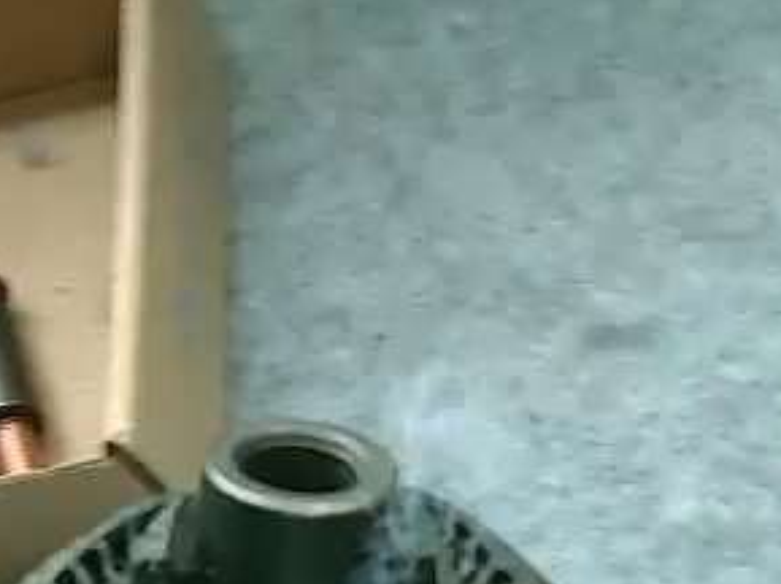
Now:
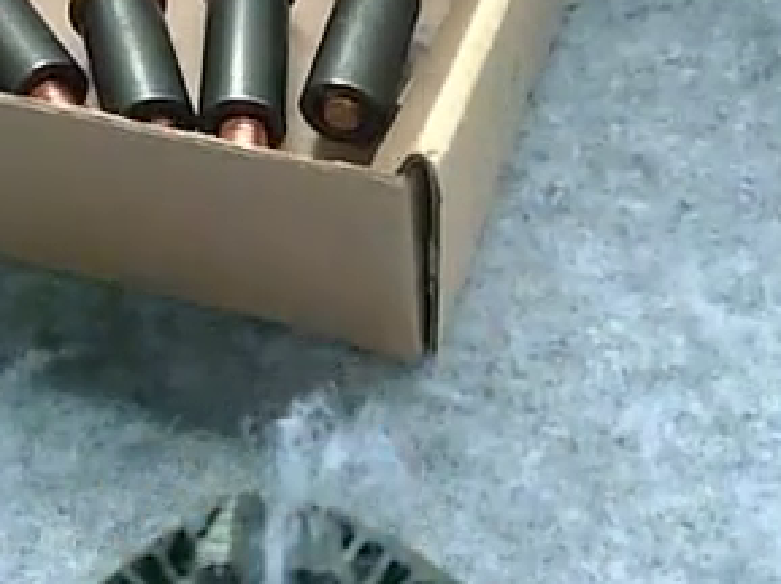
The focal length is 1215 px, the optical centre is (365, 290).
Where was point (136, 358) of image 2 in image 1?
out of view
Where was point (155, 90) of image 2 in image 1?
out of view
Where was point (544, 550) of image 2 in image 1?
out of view
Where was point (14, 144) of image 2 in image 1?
out of view
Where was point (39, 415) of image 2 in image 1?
out of view
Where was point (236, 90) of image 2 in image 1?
out of view
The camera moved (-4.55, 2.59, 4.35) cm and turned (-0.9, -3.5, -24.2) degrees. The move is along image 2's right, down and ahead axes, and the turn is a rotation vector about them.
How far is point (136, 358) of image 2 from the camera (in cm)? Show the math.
Match in image 1: out of view, so can't triangulate
Depth by eye ≈ 22.3 cm
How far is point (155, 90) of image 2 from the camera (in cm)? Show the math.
Match in image 1: out of view, so can't triangulate
Depth by eye ≈ 23.7 cm
